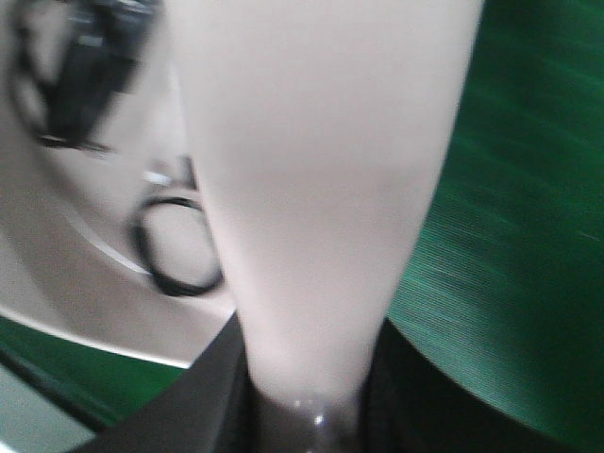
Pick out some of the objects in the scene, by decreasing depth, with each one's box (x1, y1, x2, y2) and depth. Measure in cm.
black plastic part: [131, 196, 223, 296], 21.9 cm
black plastic part: [10, 0, 156, 150], 18.8 cm

